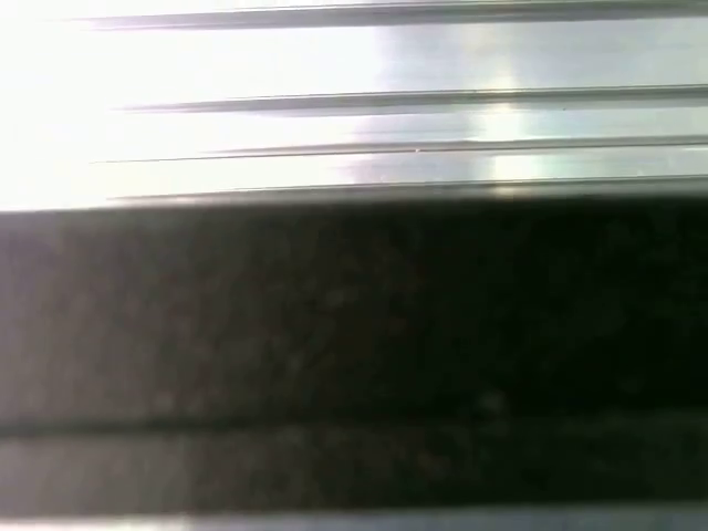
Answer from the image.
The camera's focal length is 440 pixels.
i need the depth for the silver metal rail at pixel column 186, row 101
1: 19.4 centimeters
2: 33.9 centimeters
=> 1
